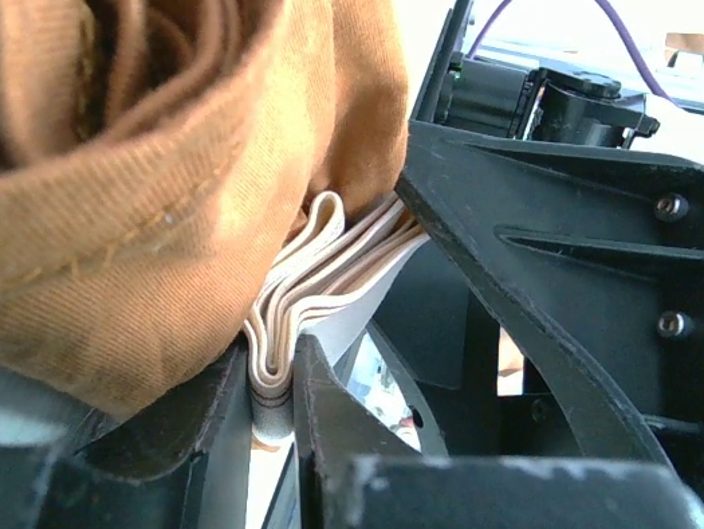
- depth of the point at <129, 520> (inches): 1.8
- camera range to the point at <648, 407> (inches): 5.4
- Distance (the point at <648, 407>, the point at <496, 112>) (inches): 13.7
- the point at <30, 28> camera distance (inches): 2.3
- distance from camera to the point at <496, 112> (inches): 17.8
